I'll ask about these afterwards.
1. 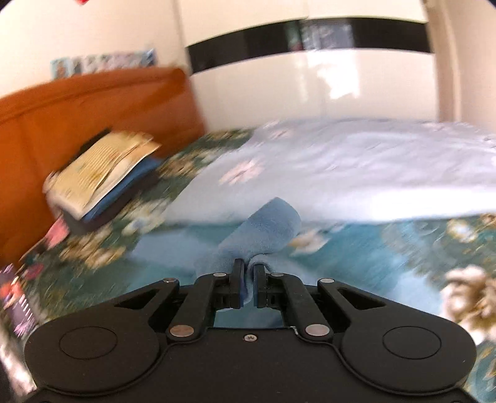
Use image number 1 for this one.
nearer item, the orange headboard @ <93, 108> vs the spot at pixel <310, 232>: the spot at pixel <310, 232>
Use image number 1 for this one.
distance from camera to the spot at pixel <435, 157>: 21.5 inches
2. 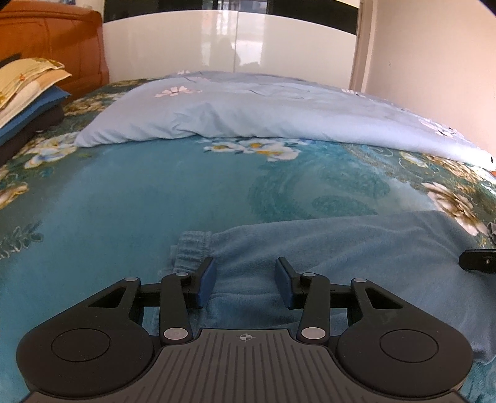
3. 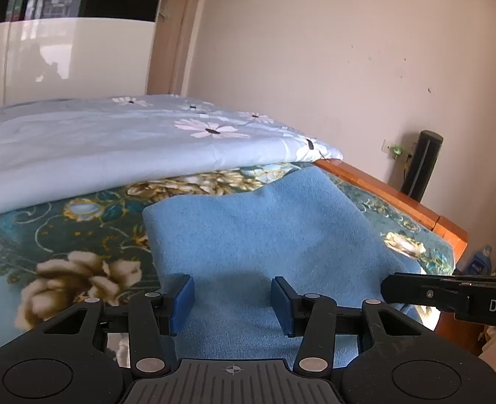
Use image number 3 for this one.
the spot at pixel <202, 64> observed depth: 118.7 inches
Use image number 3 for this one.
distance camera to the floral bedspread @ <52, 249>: 11.6 inches
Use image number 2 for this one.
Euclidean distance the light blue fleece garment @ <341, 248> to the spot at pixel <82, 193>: 12.2 inches
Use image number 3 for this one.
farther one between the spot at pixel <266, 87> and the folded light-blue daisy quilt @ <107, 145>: the spot at pixel <266, 87>
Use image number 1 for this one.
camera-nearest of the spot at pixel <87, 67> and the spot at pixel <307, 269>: the spot at pixel <307, 269>
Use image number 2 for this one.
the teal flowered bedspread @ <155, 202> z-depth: 9.9 inches
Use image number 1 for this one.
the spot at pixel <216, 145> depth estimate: 51.7 inches
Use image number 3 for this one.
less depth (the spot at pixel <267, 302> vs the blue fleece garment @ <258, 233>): the spot at pixel <267, 302>
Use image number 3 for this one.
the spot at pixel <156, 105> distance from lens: 44.5 inches
